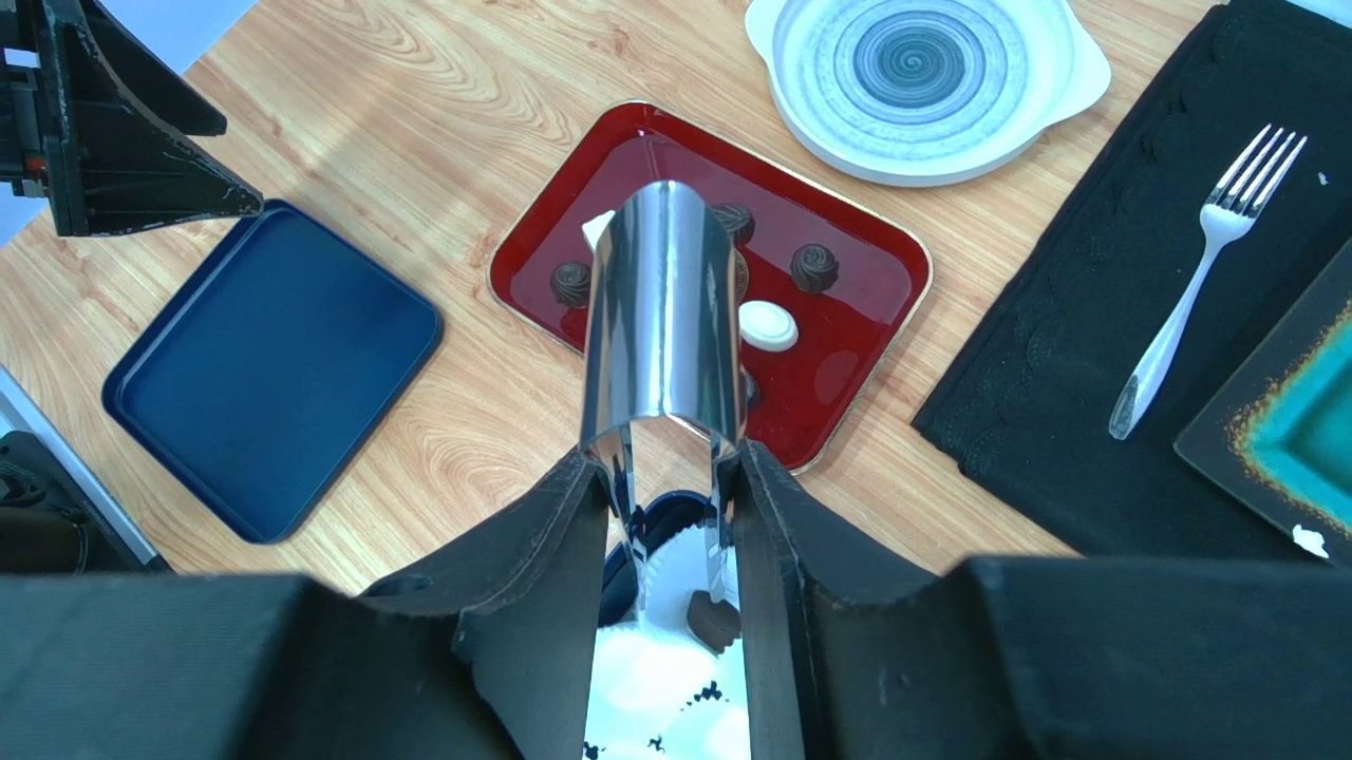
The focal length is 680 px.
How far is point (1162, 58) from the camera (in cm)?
42.5
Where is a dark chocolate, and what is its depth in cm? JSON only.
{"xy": [814, 267], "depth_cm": 40.3}
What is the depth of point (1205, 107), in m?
0.40
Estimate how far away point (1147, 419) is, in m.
0.36
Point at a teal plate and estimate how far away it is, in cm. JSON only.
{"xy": [1264, 441], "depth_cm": 33.8}
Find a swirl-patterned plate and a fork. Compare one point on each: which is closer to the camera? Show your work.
Swirl-patterned plate: at (922, 82), depth ≈ 43.4 cm
Fork: at (1241, 193), depth ≈ 38.2 cm
Compare the depths: 38.2 < 43.4
Closer to the camera: fork
